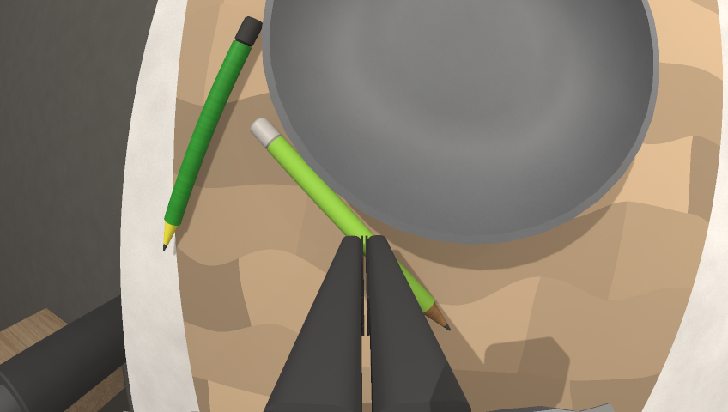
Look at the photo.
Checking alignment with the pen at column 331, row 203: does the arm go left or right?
Left.
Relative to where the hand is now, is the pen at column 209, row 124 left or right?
Left.
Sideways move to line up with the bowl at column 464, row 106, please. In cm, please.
3.8 centimetres to the right.
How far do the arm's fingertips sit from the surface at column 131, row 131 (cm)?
13.5 centimetres.
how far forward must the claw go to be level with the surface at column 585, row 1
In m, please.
0.014 metres.
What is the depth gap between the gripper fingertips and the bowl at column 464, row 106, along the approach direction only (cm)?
1.7 centimetres.
